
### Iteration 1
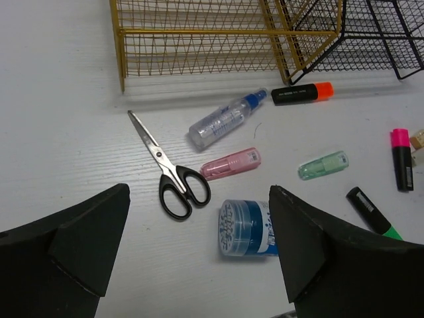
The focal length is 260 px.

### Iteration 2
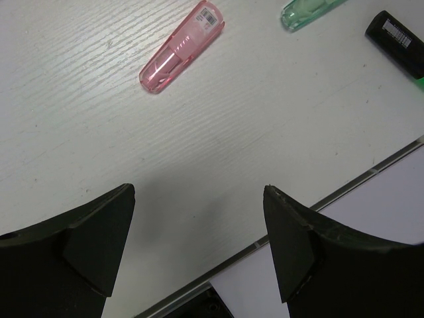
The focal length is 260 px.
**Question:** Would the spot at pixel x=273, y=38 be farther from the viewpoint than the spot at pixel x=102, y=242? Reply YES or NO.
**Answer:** YES

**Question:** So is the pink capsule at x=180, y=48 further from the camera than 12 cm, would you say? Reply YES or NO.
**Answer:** YES

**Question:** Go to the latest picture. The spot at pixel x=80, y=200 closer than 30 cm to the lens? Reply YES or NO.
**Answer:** YES

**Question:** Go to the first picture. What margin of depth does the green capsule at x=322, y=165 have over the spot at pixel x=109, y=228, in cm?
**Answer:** The front-to-back separation from the spot at pixel x=109, y=228 back to the green capsule at x=322, y=165 is 25.9 cm.

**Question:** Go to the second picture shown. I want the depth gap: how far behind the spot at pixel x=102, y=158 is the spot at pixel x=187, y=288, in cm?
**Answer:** The depth of the spot at pixel x=187, y=288 exceeds that of the spot at pixel x=102, y=158 by 4.1 cm.

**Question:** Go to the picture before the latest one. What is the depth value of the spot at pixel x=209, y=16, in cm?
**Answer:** The camera is separated from the spot at pixel x=209, y=16 by 41.4 cm.

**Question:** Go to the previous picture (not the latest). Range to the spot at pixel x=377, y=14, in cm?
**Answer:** Along the camera's viewing axis, the spot at pixel x=377, y=14 is 52.0 cm out.

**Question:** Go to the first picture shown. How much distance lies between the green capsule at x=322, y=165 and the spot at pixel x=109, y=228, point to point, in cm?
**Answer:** The 3D distance between the green capsule at x=322, y=165 and the spot at pixel x=109, y=228 comes to 33.9 cm.

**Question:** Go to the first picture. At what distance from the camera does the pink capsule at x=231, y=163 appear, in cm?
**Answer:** The pink capsule at x=231, y=163 is at a depth of 34.6 cm.

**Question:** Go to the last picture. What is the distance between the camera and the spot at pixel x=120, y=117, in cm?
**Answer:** The spot at pixel x=120, y=117 is at a depth of 21.9 cm.

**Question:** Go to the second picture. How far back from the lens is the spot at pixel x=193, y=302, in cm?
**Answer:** Along the camera's viewing axis, the spot at pixel x=193, y=302 is 26.6 cm out.

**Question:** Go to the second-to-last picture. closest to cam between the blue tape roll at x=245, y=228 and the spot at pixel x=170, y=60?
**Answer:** Between the blue tape roll at x=245, y=228 and the spot at pixel x=170, y=60, the one that comes first in depth is the blue tape roll at x=245, y=228.

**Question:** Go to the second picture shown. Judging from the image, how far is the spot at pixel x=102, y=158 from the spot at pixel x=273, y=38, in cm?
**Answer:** The spot at pixel x=102, y=158 and the spot at pixel x=273, y=38 are 18.3 cm apart.

